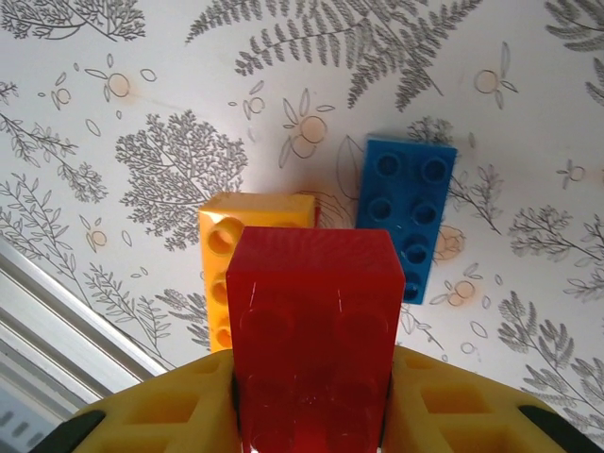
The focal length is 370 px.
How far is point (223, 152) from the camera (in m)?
0.155
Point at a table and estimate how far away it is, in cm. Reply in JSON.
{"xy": [142, 142], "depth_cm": 15.7}
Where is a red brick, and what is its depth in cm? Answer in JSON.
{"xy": [316, 322], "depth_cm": 6.9}
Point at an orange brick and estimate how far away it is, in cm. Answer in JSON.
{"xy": [212, 260], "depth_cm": 10.7}
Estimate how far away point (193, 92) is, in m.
0.148
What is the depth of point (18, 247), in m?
0.182
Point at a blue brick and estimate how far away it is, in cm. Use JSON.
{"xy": [408, 222], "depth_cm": 13.6}
